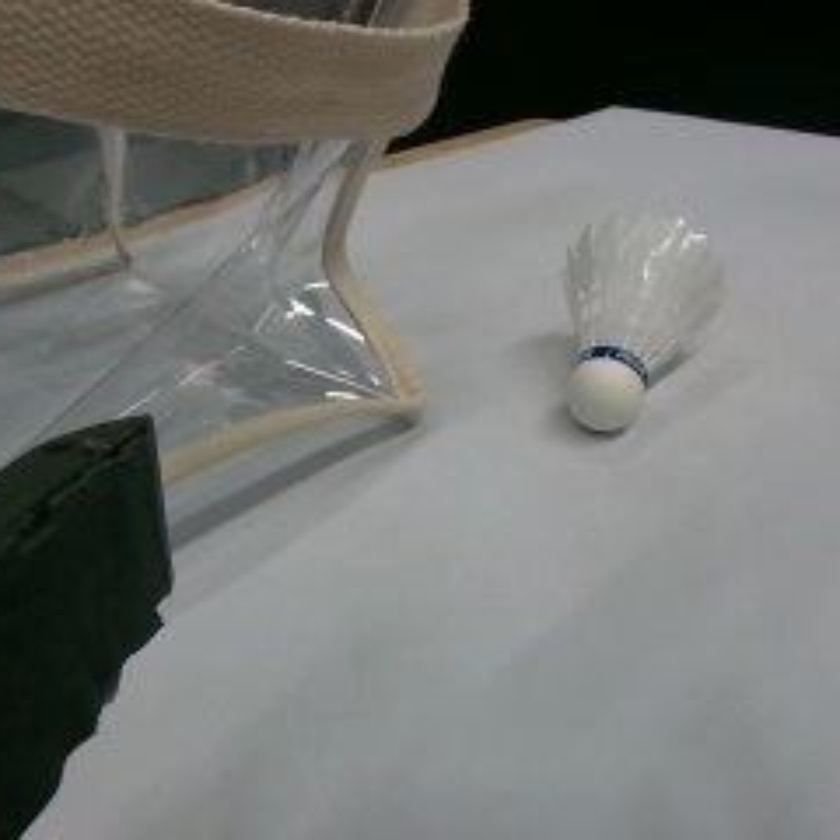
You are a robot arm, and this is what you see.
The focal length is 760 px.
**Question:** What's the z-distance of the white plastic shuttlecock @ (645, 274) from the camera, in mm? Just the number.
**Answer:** 271

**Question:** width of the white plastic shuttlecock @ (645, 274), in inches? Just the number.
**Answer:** 2.0

